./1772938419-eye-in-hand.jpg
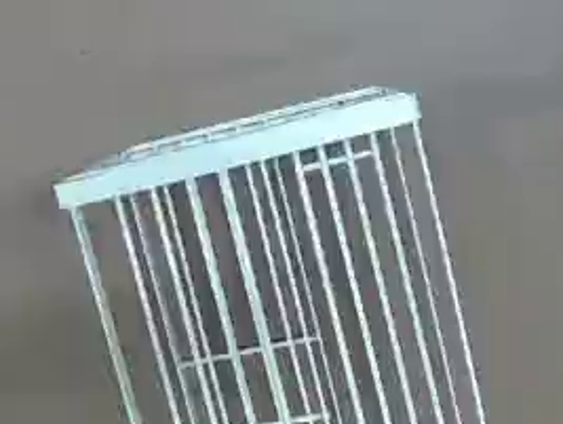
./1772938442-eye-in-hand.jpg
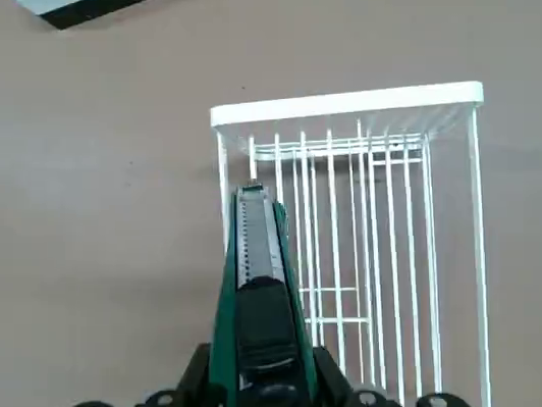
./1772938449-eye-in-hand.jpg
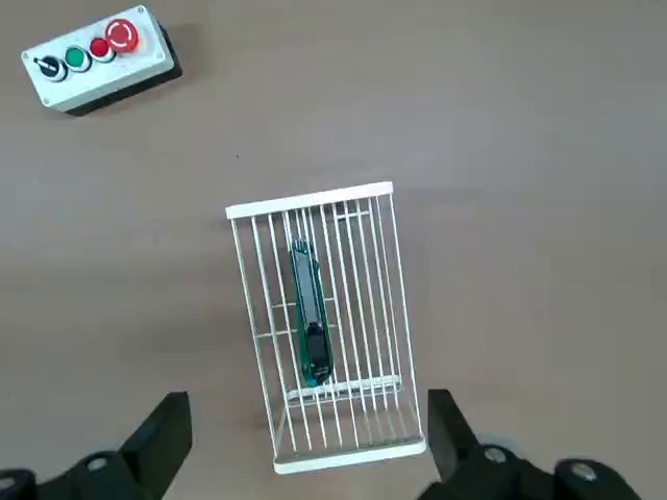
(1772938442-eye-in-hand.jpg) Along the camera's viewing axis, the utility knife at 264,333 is thirteen centimetres out.
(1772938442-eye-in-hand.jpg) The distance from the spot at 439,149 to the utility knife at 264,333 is thirty-five centimetres.
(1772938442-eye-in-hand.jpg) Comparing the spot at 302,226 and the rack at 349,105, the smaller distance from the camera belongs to the rack at 349,105.
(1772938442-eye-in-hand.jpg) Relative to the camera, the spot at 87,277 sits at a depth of forty-six centimetres.
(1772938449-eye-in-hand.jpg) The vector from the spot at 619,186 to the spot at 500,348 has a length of thirty centimetres.
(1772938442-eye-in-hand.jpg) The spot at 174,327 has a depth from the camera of forty-four centimetres.
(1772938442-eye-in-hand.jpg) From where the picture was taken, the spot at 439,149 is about forty-one centimetres away.
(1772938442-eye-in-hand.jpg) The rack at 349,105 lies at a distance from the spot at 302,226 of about nineteen centimetres.
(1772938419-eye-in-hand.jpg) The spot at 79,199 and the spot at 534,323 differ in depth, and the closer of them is the spot at 79,199.
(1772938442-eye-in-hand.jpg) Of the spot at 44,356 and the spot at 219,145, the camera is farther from the spot at 44,356.
